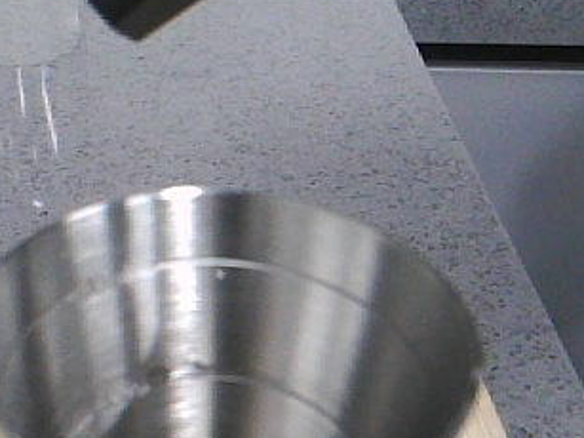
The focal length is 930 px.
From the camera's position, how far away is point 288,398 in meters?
0.114

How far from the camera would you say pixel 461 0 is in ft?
2.330

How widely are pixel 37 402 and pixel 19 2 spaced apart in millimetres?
588

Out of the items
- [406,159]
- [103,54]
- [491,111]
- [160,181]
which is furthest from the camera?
[491,111]

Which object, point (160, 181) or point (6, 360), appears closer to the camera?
point (6, 360)

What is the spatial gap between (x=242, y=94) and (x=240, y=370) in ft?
1.448

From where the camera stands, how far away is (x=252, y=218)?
109mm

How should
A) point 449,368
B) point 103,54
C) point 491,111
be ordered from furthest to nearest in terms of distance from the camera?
point 491,111 → point 103,54 → point 449,368

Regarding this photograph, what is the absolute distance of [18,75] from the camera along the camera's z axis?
545mm

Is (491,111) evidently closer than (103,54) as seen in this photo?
No

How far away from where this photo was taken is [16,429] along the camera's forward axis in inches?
3.68

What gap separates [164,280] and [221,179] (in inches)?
14.03

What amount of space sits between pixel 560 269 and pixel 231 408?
0.801 metres

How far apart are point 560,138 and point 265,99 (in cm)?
34.8

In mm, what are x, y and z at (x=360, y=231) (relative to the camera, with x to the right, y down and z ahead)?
(8, 1, 106)

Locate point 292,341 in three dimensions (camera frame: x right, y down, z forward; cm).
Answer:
(0.0, 1.5, 11.2)

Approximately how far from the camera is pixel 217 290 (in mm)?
111

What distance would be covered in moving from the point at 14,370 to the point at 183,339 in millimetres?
23

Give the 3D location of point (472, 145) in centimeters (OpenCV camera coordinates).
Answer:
(14.9, -6.1, 79.4)

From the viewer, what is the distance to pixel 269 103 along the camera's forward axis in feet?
1.759

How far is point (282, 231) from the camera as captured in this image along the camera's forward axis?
0.358 ft

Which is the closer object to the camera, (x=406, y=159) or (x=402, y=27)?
(x=406, y=159)

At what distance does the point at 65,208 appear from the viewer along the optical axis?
43.1 centimetres
